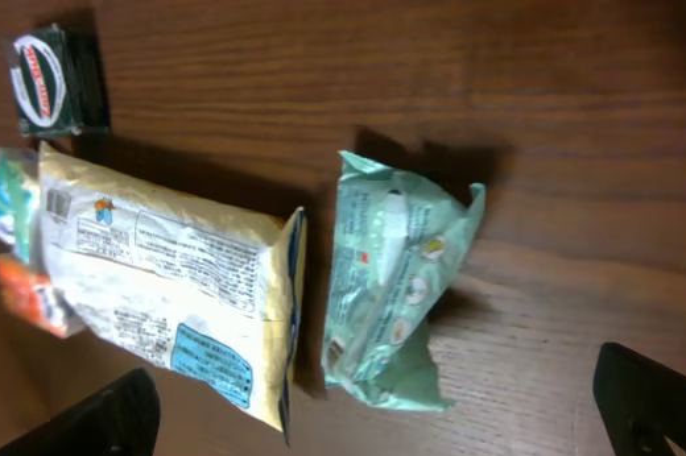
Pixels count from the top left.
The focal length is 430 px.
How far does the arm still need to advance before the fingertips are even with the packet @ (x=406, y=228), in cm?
8.9

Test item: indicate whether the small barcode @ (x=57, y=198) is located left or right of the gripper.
left

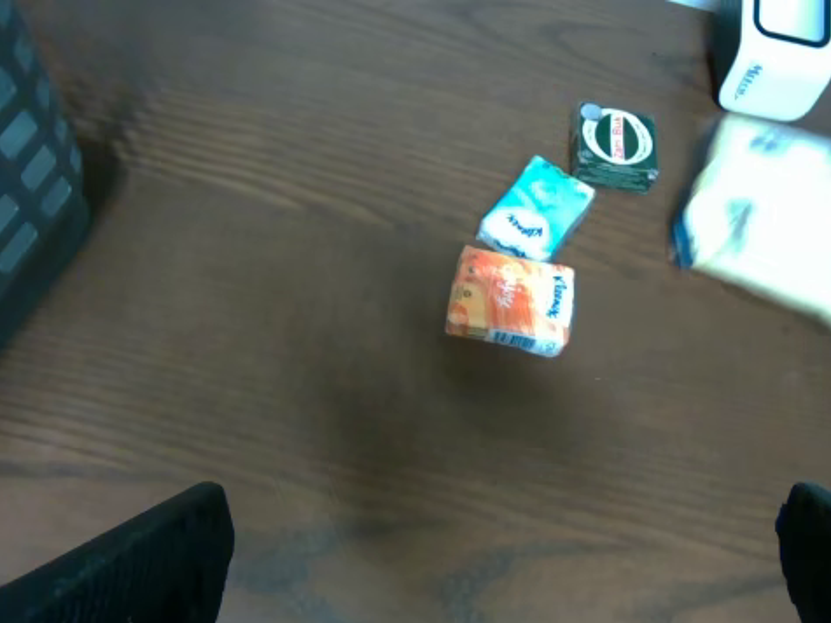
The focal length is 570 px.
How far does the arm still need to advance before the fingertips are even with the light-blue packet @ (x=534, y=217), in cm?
28.9

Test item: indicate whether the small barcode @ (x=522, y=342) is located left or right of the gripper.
right

